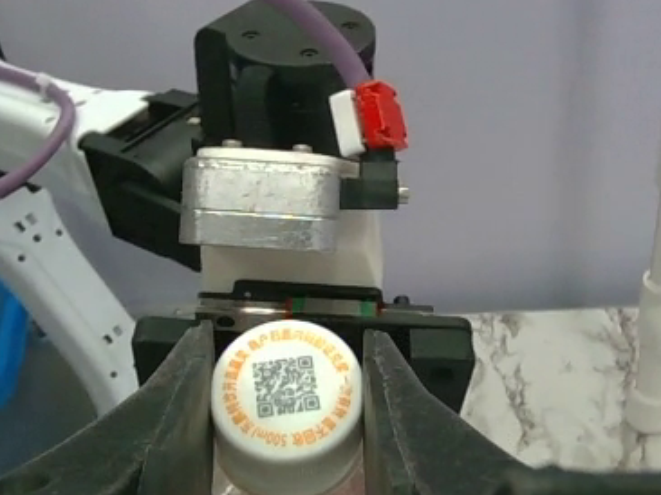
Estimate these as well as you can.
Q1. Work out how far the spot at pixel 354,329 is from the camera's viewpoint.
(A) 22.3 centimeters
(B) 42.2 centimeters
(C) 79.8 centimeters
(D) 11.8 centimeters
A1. (A) 22.3 centimeters

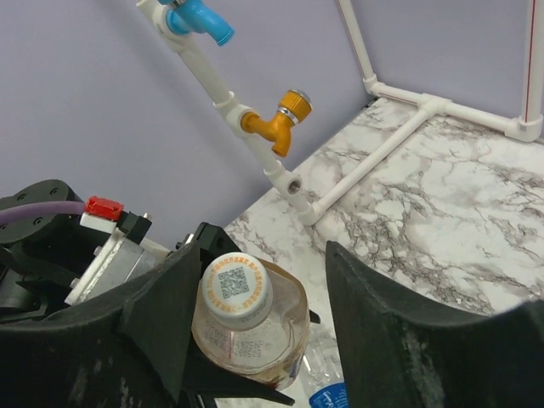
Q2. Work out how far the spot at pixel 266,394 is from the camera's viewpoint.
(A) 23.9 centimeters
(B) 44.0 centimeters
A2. (A) 23.9 centimeters

